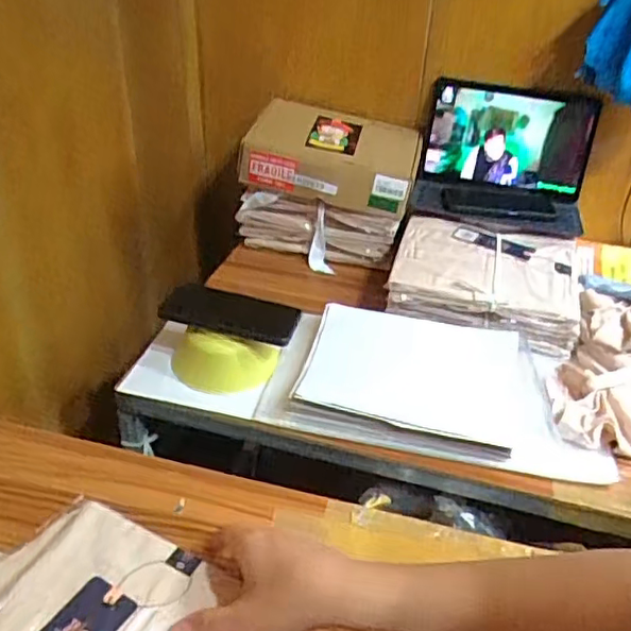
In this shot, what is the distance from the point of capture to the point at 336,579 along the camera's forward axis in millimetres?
455

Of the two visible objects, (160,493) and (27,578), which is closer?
(27,578)

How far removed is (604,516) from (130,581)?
480 mm

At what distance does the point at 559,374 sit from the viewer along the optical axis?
0.82 m

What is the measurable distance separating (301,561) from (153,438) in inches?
15.78

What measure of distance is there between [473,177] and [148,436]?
2.237 feet

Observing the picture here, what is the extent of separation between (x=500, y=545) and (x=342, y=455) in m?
0.20

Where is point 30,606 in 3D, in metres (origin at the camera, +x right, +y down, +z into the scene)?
(-0.216, 0.220, 0.481)

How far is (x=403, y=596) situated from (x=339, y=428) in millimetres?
291

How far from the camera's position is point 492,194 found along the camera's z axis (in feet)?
3.47

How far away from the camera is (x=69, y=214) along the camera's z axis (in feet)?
3.62

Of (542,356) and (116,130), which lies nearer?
(542,356)

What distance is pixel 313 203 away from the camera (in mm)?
1005

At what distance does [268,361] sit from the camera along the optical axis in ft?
2.54

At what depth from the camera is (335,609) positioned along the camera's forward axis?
0.45 metres

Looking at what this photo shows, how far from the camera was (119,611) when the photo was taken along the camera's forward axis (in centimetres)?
48.8

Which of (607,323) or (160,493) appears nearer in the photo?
(160,493)

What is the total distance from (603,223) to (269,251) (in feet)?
1.91

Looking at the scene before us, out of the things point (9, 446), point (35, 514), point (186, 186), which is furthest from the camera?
point (186, 186)

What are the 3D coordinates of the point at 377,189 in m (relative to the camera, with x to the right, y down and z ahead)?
(0.095, -0.193, 0.973)

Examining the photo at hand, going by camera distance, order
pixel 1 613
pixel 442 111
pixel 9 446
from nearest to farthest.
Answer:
1. pixel 1 613
2. pixel 9 446
3. pixel 442 111

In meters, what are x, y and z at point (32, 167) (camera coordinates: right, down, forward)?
(-0.447, -0.234, 1.003)

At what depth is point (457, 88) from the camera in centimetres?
104.6
